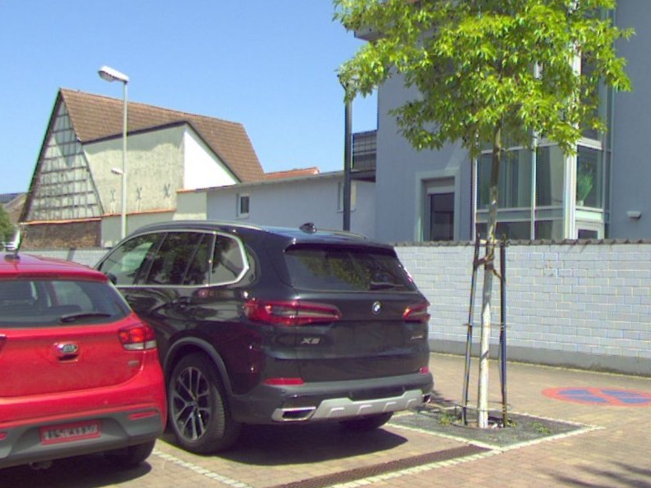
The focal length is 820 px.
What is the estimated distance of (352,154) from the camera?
2237cm

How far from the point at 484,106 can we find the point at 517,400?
11.6 ft

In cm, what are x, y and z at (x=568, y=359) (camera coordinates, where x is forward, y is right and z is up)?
(1265, 379, -174)

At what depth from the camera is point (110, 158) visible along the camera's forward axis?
46171 millimetres

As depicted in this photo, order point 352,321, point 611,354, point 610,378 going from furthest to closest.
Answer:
point 611,354 > point 610,378 > point 352,321

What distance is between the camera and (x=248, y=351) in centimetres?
615

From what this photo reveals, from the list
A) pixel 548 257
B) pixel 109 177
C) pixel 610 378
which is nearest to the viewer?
pixel 610 378

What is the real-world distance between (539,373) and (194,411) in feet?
21.2

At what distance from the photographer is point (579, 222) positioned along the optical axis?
573 inches

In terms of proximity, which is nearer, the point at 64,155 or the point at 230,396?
the point at 230,396

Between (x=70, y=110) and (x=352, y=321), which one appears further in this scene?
(x=70, y=110)

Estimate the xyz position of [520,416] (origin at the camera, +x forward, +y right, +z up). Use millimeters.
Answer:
(8035, 1945, -1649)

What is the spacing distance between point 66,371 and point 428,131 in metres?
4.32

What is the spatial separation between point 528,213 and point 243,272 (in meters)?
9.99

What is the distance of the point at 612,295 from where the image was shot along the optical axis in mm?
12184

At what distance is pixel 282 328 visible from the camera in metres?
5.75

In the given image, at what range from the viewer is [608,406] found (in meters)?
8.74

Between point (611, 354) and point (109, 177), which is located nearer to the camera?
point (611, 354)

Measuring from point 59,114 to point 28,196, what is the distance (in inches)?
230

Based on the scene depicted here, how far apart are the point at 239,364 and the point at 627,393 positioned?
583 centimetres

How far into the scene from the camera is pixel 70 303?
5.34m

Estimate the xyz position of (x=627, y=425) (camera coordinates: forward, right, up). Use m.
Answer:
(7.73, 2.89, -1.68)

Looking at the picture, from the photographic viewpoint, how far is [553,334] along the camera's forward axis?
12.9m
